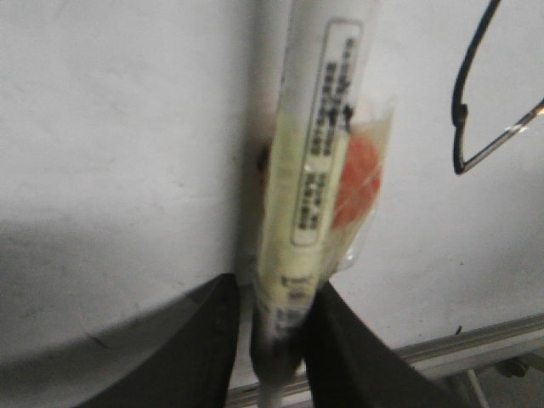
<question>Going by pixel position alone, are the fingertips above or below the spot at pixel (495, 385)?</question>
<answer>above</answer>
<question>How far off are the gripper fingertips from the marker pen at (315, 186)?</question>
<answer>1.9 inches</answer>
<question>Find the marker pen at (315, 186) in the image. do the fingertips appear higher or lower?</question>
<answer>lower</answer>
